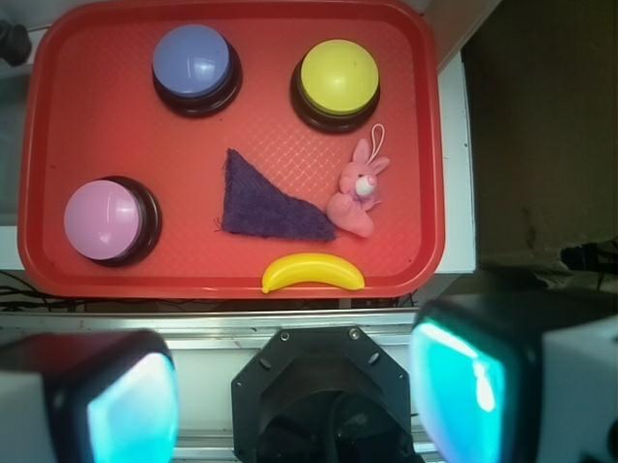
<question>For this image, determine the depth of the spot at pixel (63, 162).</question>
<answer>roughly 0.300m</answer>
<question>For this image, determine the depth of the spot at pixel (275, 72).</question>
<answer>roughly 0.323m</answer>
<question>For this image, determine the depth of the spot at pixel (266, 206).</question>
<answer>roughly 0.303m</answer>
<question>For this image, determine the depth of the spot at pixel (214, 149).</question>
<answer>roughly 0.312m</answer>
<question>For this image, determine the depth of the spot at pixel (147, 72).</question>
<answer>roughly 0.314m</answer>
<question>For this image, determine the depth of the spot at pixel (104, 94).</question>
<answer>roughly 0.309m</answer>
